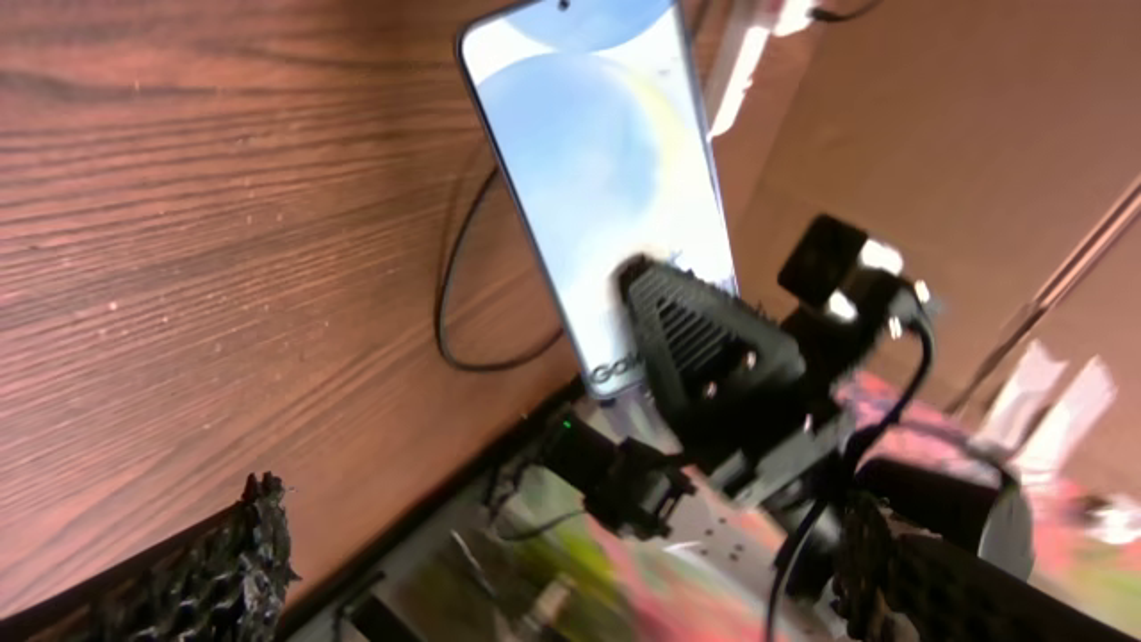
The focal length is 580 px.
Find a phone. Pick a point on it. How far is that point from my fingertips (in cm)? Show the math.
Where the fingertips would meet: at (566, 527), depth ≈ 9.5 cm
Phone: at (576, 65), depth ≈ 19.1 cm
Ahead = object depth - fingertip depth = 19.1 - 9.5 = 9.6 cm
Right of the fingertips ≈ 0.2 cm
Down from the fingertips ≈ -11.9 cm
Straight-line distance = √(ahead² + right² + down²) = √(9.6² + 0.2² + (-11.9)²) = 15.3 cm
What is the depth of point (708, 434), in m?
0.254
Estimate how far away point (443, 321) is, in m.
0.374
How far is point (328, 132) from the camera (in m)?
0.234
